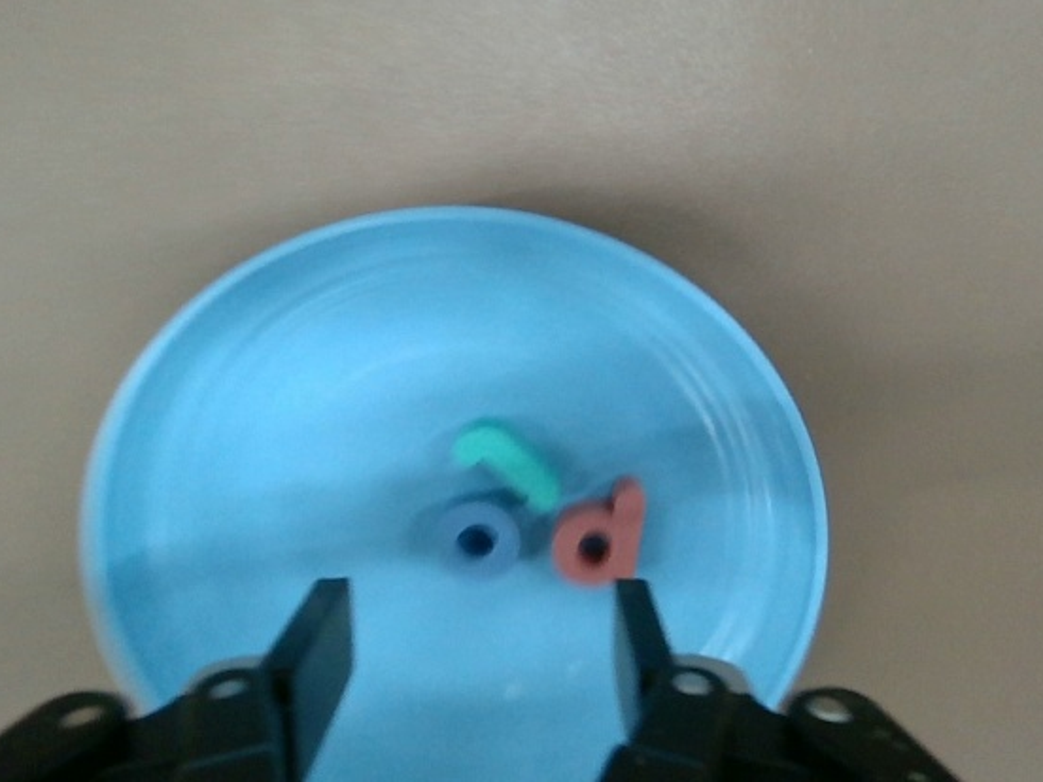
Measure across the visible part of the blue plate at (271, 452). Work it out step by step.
Actual size ≈ 18.9 cm
Opposite edges: (87, 494), (820, 494)
Size in pixels = 820 - 87 = 733 px
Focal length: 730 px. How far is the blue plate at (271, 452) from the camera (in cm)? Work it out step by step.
Distance from the camera = focal length × actual size / size in pixels = 730 × 18.9 / 733 = 18.8 cm
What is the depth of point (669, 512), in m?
0.201
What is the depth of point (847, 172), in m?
0.190
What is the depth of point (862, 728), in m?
0.100
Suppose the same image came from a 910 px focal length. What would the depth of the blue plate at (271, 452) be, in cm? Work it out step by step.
Distance from the camera = focal length × actual size / size in pixels = 910 × 18.9 / 733 = 23.5 cm
